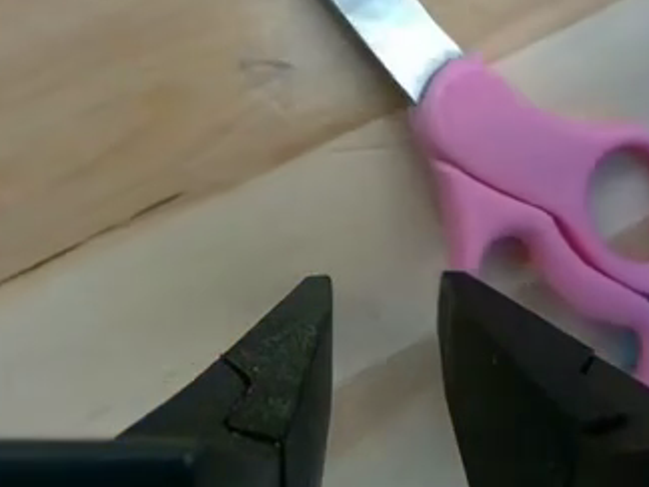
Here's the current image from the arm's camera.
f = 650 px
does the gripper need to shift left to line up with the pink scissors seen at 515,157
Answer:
nope
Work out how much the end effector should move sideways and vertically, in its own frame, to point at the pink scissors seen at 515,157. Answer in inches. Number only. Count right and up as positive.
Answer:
[0.9, 0.8]
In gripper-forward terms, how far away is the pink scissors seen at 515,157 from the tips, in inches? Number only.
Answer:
0.5
